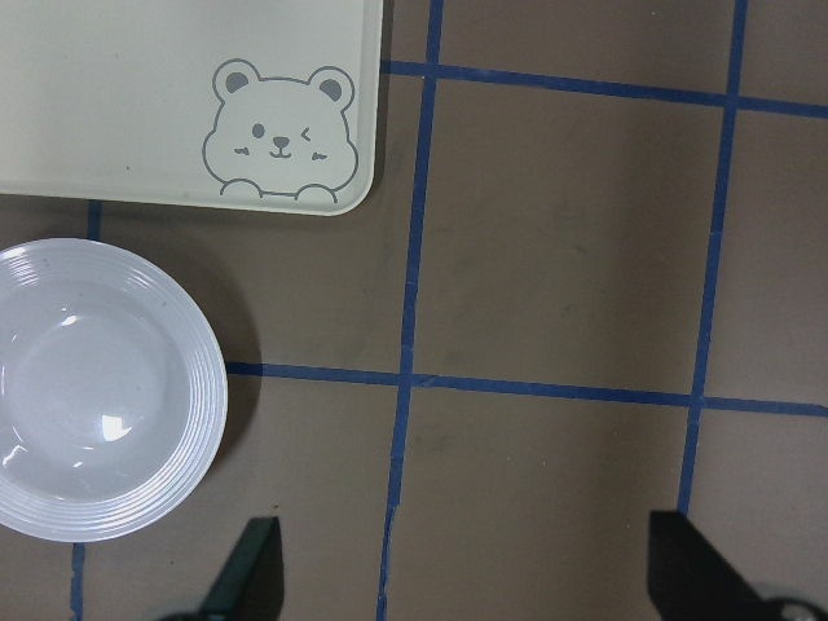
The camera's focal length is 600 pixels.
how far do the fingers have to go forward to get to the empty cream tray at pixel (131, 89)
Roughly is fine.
31 cm
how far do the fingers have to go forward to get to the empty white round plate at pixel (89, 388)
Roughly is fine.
30 cm
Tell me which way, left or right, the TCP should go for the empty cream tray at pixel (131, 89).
left
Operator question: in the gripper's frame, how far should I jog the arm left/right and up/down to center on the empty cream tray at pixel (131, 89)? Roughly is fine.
left: 23 cm; up: 19 cm
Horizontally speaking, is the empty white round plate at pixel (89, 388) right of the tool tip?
no
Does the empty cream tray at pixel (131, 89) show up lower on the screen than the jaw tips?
no
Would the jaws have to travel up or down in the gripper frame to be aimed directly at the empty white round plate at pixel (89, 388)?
down
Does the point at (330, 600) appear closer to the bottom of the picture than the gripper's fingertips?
yes
